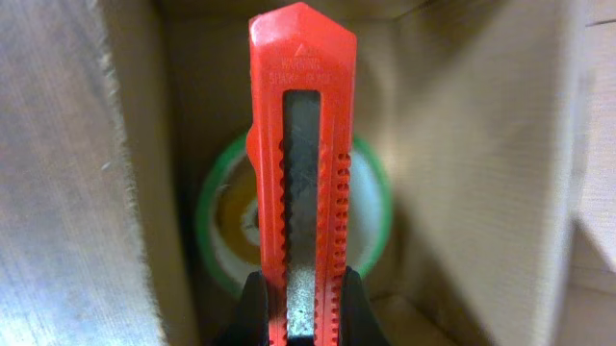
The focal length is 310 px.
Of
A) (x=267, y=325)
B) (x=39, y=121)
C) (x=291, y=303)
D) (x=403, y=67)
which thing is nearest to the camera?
(x=267, y=325)

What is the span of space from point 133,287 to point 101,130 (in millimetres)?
86

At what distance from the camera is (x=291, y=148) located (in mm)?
78

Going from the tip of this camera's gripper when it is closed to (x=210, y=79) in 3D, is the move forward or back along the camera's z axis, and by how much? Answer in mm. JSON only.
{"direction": "forward", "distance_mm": 70}

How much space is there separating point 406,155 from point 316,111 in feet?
0.451

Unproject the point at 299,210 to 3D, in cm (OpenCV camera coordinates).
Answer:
(-0.1, 1.0, 8.1)

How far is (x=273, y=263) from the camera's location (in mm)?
82

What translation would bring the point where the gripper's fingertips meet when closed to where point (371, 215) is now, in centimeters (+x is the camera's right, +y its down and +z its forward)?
(3.2, -1.3, 5.8)

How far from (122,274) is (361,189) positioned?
0.443ft

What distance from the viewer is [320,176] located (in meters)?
0.079

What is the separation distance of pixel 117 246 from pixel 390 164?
0.166 m

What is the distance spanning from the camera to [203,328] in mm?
179

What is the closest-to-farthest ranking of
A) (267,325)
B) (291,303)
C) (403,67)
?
(267,325) → (291,303) → (403,67)

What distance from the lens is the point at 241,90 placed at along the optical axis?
170mm

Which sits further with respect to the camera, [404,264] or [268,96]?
[404,264]

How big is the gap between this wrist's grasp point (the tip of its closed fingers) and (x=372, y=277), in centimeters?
13.1

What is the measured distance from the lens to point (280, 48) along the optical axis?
7.3 cm

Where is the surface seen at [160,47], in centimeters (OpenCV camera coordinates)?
(-7.1, -6.1, 15.1)

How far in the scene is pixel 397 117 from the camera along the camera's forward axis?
0.199m

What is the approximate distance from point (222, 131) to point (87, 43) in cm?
7.4

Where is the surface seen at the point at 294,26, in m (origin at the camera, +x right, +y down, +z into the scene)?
(-0.003, -0.034, 0.072)

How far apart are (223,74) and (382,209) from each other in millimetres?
109

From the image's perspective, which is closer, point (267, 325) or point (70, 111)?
point (267, 325)

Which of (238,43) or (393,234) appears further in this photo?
(393,234)

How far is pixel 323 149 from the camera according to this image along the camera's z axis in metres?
0.078

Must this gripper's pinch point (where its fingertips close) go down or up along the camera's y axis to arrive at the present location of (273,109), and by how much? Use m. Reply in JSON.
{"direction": "up", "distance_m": 0.050}

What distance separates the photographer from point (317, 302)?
3.31 inches
